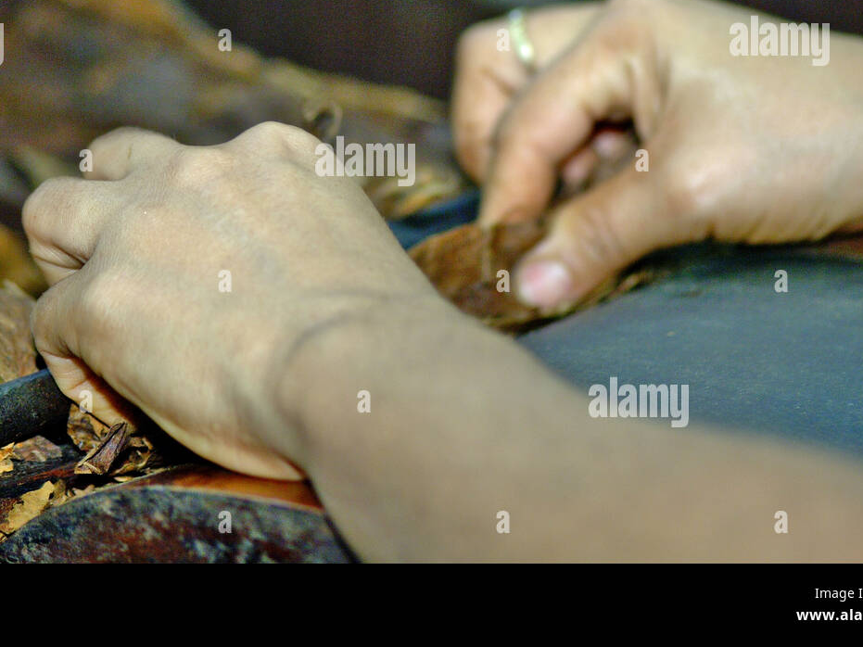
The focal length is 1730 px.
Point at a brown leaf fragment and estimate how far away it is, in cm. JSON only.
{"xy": [484, 273], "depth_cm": 62.5}
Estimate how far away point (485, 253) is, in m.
0.628
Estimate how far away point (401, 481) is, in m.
0.427
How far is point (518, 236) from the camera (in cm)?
64.0
